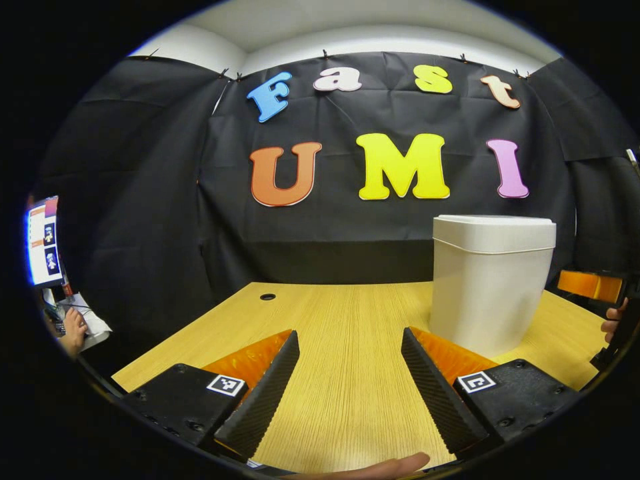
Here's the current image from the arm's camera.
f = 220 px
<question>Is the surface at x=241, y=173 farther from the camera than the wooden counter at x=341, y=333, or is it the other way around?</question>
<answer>The surface at x=241, y=173.</answer>
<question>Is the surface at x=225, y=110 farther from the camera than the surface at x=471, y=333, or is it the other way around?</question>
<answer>The surface at x=225, y=110.</answer>
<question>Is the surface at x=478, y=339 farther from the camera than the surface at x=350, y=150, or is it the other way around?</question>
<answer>The surface at x=350, y=150.</answer>
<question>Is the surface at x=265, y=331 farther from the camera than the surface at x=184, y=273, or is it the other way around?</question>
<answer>The surface at x=184, y=273.</answer>
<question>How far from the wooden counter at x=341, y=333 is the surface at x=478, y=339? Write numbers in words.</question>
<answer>Twenty-nine centimetres.</answer>
